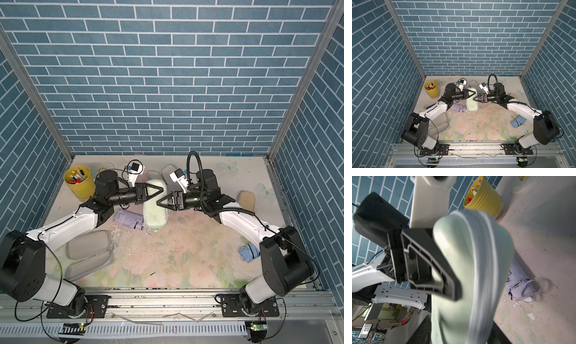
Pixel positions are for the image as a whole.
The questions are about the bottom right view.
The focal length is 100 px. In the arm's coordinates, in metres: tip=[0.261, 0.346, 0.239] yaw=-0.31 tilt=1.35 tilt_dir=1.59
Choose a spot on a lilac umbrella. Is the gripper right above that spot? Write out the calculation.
Lilac umbrella: pixel (522, 284)
Where the gripper would land: (547, 336)
Gap right in the image ≈ 0.008 m (measured parallel to the ground, though from here the point appears left of the landing spot)
Gap up in the image ≈ 0.098 m
Image right, in the arm's axes = (cos(yaw), sin(yaw)) = (cos(-0.31), sin(-0.31)) = (0.952, -0.305)
Image up, in the arm's axes = (-sin(yaw), cos(yaw)) = (0.305, 0.952)
Move = gap right × image right + gap up × image up = 0.008 × (0.952, -0.305) + 0.098 × (0.305, 0.952) = (0.038, 0.091) m
Goal = tip + move = (0.261, 0.346) + (0.038, 0.091) = (0.299, 0.437) m
Distance to move = √(0.038² + 0.091²) = 0.099 m
Lined up (within 0.02 m)? 0.099 ≥ 0.02, so no
